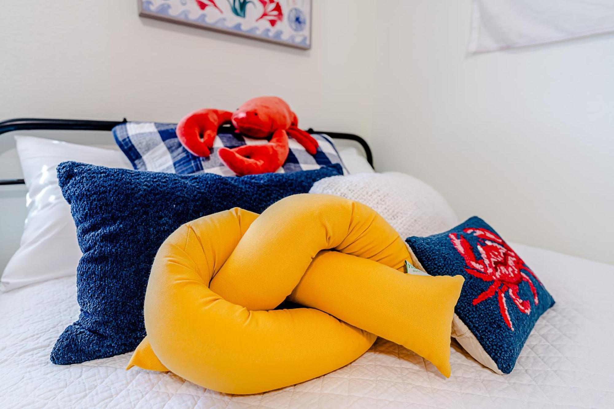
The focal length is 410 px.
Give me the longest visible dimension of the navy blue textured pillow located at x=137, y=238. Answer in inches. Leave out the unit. 21.7
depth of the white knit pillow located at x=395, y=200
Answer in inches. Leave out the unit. 33.1
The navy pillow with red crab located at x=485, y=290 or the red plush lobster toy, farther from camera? red plush lobster toy
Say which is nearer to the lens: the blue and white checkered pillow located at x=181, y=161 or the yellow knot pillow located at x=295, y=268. yellow knot pillow
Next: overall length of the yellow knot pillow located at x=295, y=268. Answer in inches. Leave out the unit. 18.3
